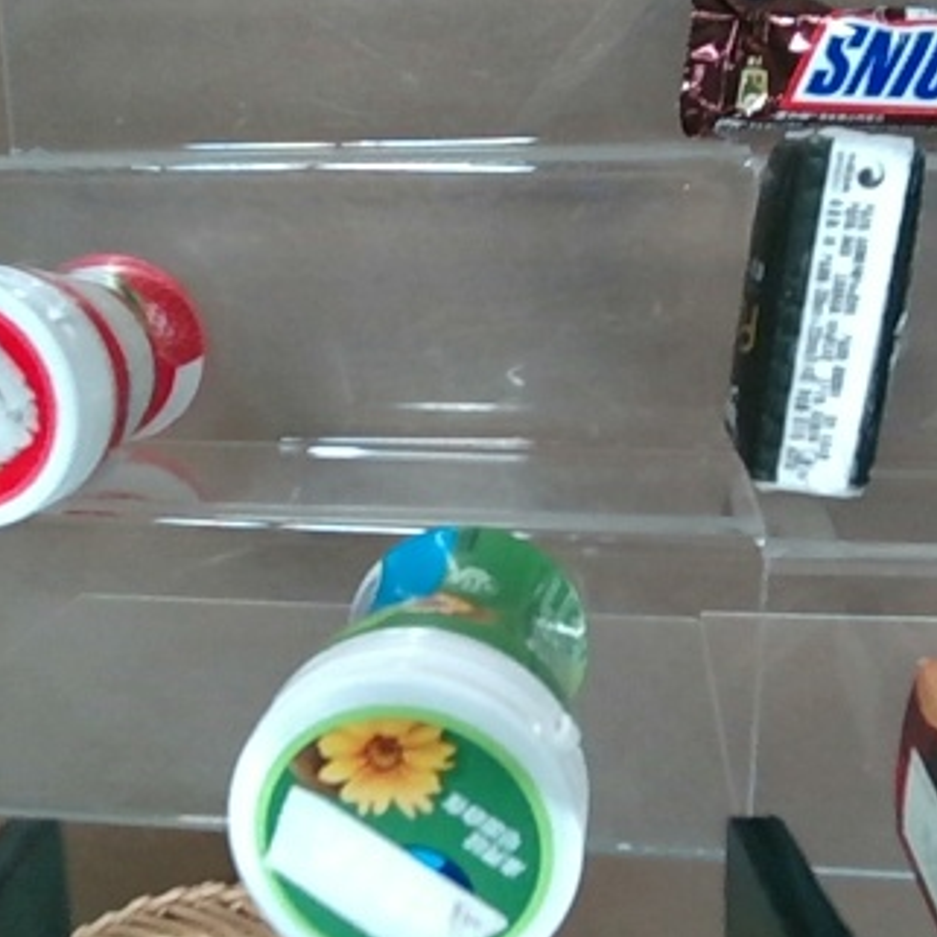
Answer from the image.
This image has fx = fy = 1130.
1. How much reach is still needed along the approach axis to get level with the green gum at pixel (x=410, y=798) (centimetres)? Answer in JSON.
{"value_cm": 1.1}
